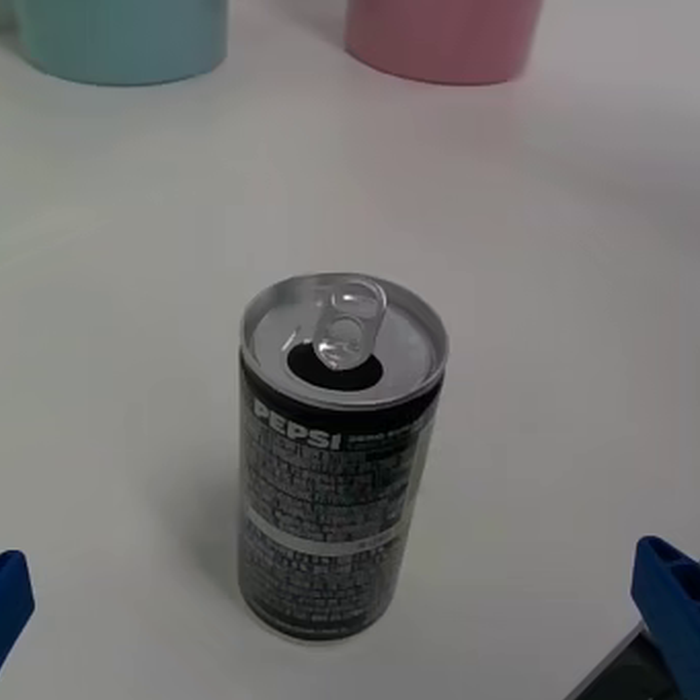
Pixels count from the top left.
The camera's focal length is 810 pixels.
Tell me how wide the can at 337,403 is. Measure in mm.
48 millimetres
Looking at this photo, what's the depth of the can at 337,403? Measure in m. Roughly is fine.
0.18 metres
